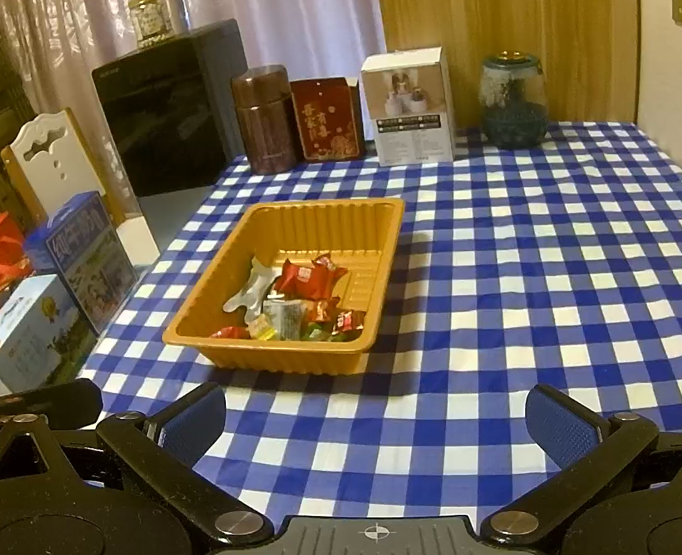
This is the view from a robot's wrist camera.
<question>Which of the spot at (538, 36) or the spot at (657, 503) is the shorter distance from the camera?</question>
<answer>The spot at (657, 503)</answer>
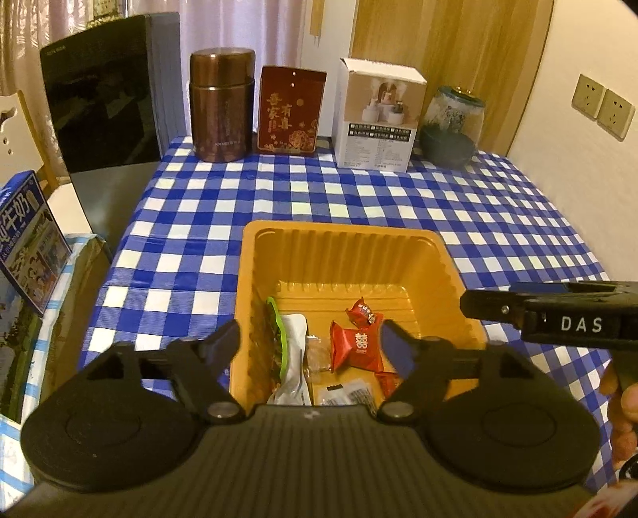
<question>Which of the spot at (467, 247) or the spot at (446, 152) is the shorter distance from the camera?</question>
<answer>The spot at (467, 247)</answer>
